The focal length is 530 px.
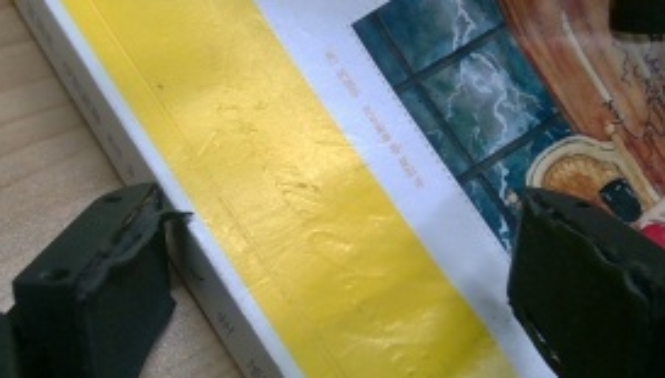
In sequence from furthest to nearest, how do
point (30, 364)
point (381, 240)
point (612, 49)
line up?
point (612, 49) → point (381, 240) → point (30, 364)

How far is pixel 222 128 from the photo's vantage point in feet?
0.364

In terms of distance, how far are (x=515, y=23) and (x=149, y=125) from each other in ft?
0.340

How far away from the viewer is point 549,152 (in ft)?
0.454

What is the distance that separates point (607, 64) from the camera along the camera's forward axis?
0.508 ft

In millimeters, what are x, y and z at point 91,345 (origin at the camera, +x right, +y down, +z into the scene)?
(-30, 19, 62)

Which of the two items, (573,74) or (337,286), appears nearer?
(337,286)

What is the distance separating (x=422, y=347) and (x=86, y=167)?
79mm

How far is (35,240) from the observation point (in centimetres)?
9.8

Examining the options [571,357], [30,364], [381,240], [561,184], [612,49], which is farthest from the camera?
[612,49]

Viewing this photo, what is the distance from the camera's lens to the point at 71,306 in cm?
6.0

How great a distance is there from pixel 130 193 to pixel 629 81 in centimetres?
13.9

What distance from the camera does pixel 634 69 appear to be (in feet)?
0.515

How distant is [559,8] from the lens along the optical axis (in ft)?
0.515

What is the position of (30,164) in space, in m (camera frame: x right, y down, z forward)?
(-0.062, -0.005, 0.106)

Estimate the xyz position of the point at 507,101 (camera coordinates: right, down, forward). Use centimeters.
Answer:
(4.5, -2.2, 14.1)

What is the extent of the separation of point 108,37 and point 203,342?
0.219 feet

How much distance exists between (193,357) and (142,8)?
0.253 ft

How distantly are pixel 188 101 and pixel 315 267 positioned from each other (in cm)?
4.4

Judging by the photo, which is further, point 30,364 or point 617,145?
point 617,145

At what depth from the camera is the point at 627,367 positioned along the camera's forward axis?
0.069 metres

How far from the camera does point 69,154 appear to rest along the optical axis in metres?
0.110

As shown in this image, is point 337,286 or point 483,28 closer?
point 337,286
